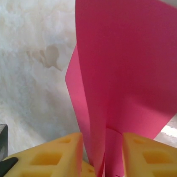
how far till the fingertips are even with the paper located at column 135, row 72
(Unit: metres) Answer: About 0.032 metres
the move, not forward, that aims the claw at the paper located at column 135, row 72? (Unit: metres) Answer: Right: 0.022 metres / up: 0.028 metres
